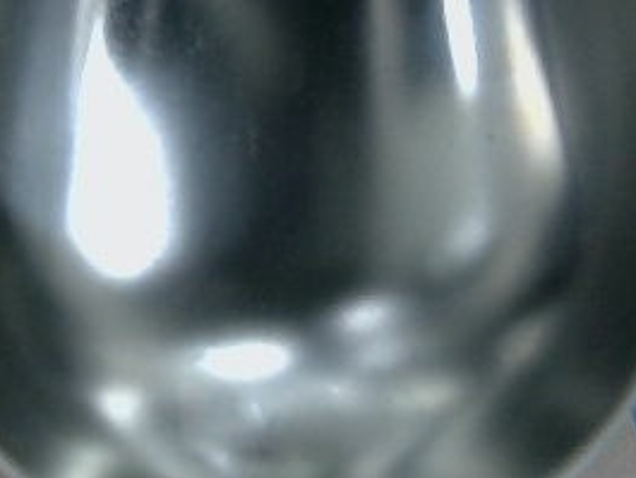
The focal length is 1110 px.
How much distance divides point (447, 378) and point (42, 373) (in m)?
0.054

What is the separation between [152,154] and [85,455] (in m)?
0.042

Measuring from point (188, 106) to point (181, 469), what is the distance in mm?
50

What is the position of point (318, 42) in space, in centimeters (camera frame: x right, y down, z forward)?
(0.0, -2.8, 15.8)

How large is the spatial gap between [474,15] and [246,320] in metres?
0.056

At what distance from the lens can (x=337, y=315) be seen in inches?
5.95

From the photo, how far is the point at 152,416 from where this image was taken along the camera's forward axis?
0.142m

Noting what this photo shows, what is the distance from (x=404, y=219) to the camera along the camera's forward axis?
0.510 ft

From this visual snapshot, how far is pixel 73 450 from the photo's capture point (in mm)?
140

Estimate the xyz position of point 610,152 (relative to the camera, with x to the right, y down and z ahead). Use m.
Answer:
(0.043, -0.013, 0.173)

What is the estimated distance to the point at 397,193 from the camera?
6.14 inches

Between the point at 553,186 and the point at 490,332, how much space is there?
24 millimetres

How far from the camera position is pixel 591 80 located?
176mm

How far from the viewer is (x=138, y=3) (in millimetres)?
156

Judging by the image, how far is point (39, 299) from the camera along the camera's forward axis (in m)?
0.147

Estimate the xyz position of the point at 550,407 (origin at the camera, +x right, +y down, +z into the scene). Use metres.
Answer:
(0.030, 0.022, 0.152)

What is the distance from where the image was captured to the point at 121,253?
15.0cm
